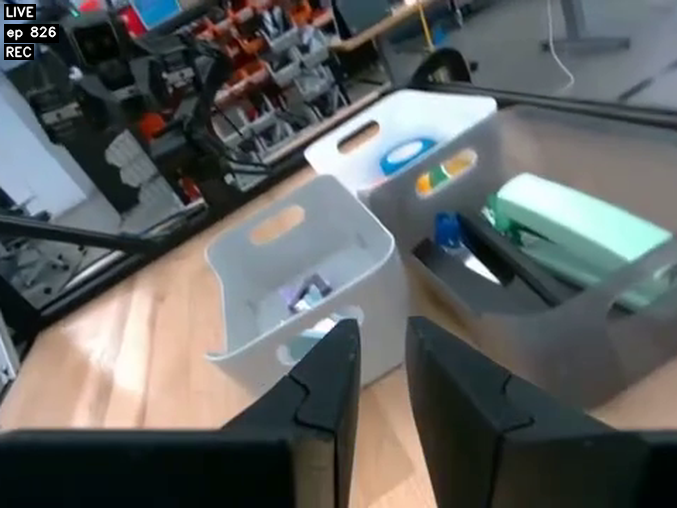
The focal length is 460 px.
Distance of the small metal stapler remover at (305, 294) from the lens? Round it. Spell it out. Seventeen inches
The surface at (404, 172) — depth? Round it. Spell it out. Fourteen inches
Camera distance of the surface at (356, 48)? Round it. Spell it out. Eighty-seven inches
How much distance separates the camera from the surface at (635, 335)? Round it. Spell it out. Eight inches
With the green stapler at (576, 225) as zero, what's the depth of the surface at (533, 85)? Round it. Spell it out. Ninety-five inches
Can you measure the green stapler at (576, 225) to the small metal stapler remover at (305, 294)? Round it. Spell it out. Ten inches
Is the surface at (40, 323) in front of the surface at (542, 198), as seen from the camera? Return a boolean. False
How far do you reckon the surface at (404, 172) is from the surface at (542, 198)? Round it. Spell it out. Four inches
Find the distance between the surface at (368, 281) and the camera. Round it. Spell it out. Ten inches
